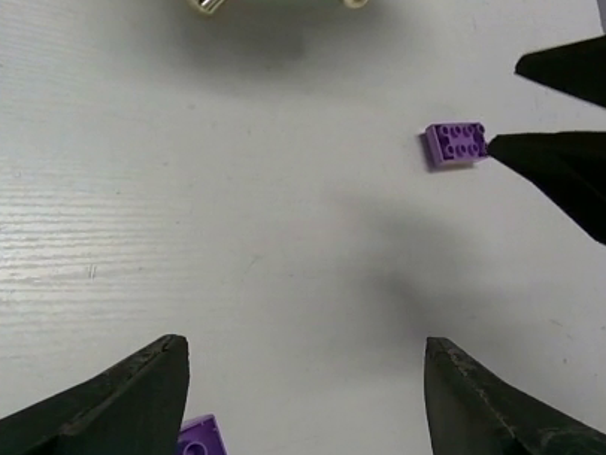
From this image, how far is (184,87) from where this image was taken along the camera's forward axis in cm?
37.0

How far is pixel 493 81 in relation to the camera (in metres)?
0.567

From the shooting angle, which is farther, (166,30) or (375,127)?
(375,127)

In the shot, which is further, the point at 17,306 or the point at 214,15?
the point at 214,15

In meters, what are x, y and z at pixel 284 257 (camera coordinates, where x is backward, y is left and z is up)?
(-0.379, 0.012, -0.020)

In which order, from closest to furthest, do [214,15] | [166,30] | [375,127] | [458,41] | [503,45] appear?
[166,30] → [214,15] → [375,127] → [458,41] → [503,45]

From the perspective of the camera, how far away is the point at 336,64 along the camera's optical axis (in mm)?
450

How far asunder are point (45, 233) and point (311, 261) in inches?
6.44

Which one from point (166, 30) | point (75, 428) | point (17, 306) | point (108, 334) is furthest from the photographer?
point (166, 30)

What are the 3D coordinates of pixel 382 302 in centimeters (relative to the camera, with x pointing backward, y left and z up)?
(-41.6, -5.7, -5.4)

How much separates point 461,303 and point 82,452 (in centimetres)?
41.2

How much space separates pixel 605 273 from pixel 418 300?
28.6 cm

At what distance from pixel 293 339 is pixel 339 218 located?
95 mm

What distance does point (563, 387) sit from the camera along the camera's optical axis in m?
0.514

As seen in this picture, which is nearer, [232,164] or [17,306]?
[17,306]

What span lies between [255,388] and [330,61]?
246 mm

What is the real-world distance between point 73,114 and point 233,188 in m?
0.099

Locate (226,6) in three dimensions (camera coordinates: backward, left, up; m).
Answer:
(-0.404, 0.051, 0.145)

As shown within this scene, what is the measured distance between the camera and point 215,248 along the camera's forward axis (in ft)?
1.157

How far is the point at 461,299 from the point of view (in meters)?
0.465

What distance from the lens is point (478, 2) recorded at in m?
0.584

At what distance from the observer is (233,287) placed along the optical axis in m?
0.352

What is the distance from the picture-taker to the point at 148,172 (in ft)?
1.119
